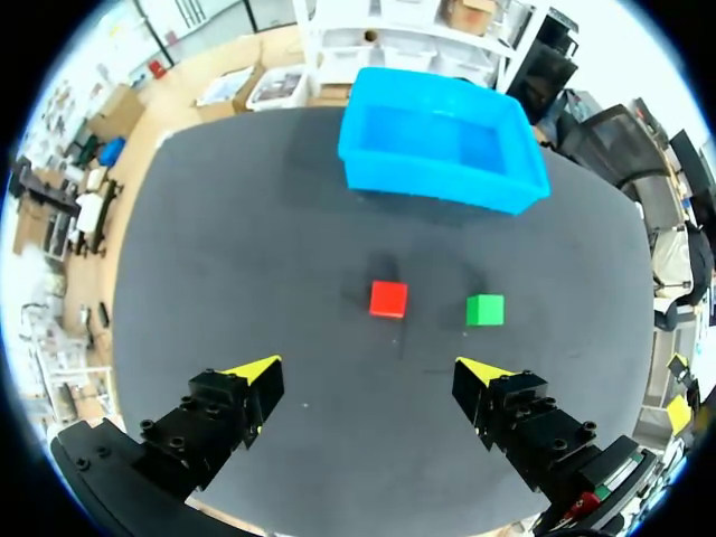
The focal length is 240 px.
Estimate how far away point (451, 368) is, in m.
0.228
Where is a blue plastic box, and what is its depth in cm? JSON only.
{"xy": [421, 133], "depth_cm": 27.6}
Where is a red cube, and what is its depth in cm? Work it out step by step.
Position in the image: (388, 295)
Endpoints: (371, 297), (406, 301)
Size in the image = √((406 − 371)² + (301 − 297)²) = 35 px
Real size ≈ 3.1 cm
Distance = focal length × real size / size in the image = 240 × 3.1 / 35 = 21.3 cm
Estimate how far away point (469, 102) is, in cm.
24.5
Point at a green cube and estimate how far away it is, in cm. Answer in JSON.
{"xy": [486, 308], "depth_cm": 21.1}
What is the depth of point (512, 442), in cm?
4.5
